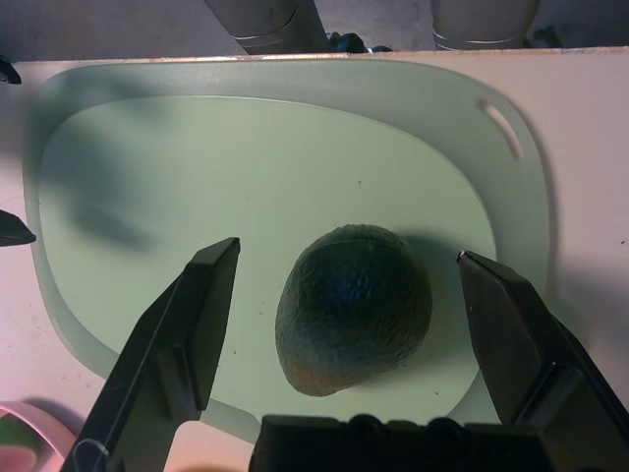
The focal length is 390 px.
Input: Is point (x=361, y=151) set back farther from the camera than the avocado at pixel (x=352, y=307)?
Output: Yes
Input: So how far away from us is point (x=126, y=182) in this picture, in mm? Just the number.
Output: 227
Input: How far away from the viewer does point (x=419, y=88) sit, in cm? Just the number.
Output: 14.4
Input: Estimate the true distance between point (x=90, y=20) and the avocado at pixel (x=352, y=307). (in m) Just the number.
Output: 1.481
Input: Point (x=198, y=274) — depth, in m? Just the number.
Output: 0.095
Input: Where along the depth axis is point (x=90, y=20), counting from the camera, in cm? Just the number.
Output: 120.4
